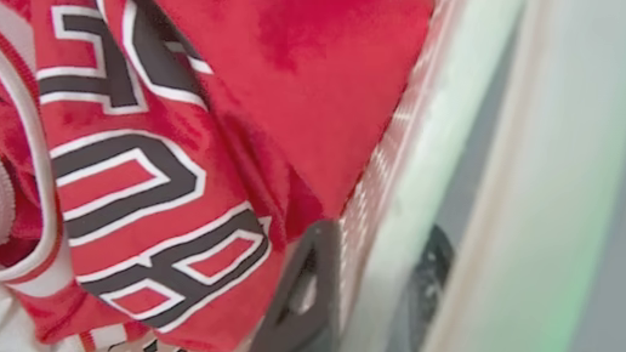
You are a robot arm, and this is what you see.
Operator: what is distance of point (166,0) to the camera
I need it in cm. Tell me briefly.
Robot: Point (166,0) sits 15.1cm from the camera.
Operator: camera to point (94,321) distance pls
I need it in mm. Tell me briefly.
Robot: Point (94,321) is at a depth of 201mm.
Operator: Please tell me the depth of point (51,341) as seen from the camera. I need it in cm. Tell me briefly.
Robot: Looking through the camera, point (51,341) is about 19.9cm away.
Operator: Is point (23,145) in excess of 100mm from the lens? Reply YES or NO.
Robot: YES
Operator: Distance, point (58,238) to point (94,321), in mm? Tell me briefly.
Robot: Point (58,238) and point (94,321) are 31mm apart.
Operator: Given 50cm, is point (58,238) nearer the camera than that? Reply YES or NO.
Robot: YES
